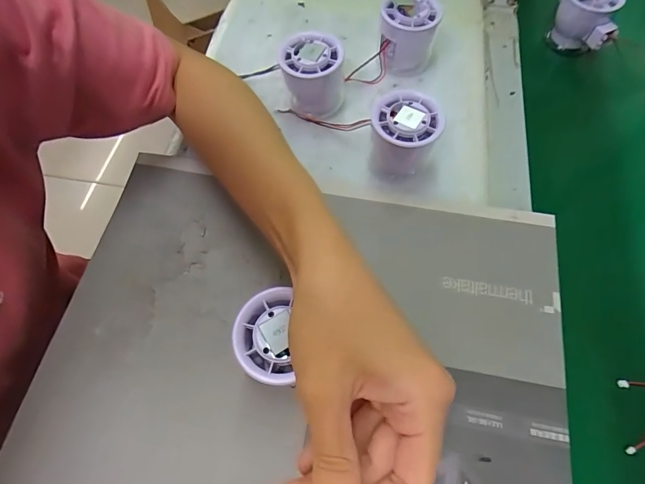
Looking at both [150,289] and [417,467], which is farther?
[150,289]

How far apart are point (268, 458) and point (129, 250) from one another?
0.646ft

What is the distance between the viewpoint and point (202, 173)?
341 millimetres

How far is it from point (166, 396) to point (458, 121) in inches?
13.70

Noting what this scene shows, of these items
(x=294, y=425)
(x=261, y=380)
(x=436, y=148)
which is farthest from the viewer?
(x=436, y=148)

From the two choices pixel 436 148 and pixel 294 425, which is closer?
pixel 294 425

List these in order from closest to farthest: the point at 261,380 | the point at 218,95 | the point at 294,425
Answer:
the point at 261,380 → the point at 294,425 → the point at 218,95

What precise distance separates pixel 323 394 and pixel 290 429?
0.124m

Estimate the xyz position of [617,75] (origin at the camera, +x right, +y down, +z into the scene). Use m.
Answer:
(0.514, -0.289, 0.658)

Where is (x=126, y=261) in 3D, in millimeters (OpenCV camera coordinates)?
(-160, 16, 314)

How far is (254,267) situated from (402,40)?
256 mm

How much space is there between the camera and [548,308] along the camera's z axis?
0.280 metres

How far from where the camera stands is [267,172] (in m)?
0.226

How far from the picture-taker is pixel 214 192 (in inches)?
13.26

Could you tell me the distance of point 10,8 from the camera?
0.213 m

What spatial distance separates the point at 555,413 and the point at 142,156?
0.385m

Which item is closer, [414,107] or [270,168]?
[270,168]

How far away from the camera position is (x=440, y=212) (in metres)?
0.321

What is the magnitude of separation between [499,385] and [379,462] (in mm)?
133

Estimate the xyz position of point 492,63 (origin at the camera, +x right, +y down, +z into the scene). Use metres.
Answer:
(0.185, -0.195, 0.416)

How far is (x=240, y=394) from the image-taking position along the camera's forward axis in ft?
0.891

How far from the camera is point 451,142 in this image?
362 millimetres

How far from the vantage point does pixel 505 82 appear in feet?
1.316
